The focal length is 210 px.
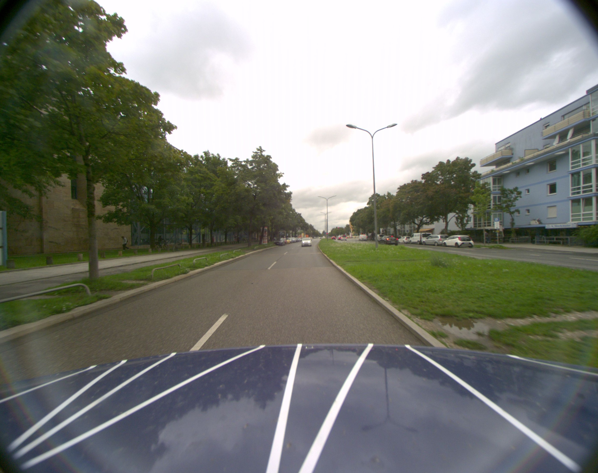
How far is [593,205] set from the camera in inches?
803

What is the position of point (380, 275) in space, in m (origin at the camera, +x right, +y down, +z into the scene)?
(2.75, 1.24, 7.19)

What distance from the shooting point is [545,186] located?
26.2m

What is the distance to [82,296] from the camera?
598 centimetres

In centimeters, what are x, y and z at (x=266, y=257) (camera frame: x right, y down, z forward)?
(-282, 156, 1779)

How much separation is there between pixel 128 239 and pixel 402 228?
7513cm

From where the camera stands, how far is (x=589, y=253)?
16.6m

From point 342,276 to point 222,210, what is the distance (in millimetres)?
22304

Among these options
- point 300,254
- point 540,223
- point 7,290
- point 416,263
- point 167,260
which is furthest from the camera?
point 540,223

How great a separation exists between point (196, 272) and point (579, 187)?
35.9 meters

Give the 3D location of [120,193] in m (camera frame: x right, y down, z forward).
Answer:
(-15.14, -3.82, 17.65)

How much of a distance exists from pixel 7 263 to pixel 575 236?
137ft

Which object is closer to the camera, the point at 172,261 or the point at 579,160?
the point at 172,261

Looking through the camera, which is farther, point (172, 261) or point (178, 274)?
point (172, 261)

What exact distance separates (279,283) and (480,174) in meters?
38.8

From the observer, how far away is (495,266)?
8.03 meters

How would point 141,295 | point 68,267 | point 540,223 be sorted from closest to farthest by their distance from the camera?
1. point 141,295
2. point 68,267
3. point 540,223

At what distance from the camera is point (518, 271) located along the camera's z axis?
24.4 feet

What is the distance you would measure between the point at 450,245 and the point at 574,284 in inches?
898

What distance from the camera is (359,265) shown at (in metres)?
10.5

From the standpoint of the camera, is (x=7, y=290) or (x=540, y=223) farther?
(x=540, y=223)

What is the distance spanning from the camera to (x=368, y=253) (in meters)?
14.5

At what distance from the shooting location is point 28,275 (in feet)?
29.9
